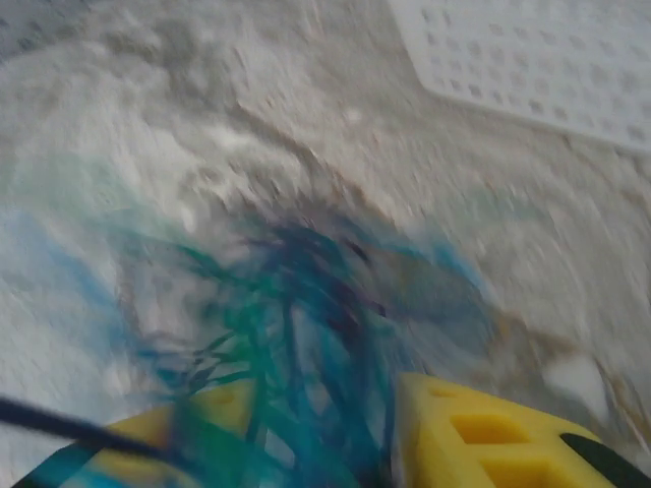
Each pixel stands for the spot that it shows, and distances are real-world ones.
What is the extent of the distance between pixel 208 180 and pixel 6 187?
15.8 cm

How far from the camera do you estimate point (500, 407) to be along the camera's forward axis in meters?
0.072

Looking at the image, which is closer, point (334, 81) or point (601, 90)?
point (601, 90)

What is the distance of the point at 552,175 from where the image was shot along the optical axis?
0.628 ft

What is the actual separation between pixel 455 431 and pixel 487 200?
0.148 meters

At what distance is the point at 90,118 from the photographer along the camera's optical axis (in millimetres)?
301

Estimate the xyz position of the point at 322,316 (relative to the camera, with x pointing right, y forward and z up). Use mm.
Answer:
(-2, 175, -32)

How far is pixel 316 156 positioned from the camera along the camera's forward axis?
23.1cm

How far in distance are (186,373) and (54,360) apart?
0.074m

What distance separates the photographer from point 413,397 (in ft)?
0.255

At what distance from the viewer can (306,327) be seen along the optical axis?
17.3 centimetres

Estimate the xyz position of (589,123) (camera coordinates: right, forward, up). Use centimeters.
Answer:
(12.0, 18.0, 5.5)

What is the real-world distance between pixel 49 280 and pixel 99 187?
6.7cm

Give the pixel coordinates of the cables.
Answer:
(306, 306)

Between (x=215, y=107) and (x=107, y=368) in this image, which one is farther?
(x=215, y=107)

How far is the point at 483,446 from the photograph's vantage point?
0.060m

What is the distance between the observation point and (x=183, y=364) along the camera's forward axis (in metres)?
0.178

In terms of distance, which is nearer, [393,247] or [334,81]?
[393,247]
